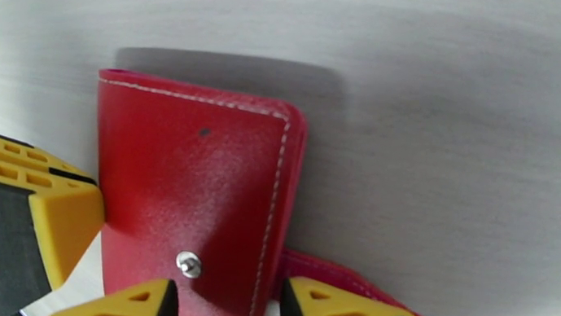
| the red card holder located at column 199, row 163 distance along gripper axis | 1.9 centimeters |
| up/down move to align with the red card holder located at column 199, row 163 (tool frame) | Up: 3.4 centimeters |
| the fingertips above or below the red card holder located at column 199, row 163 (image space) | Below |
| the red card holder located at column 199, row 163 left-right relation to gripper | Left |
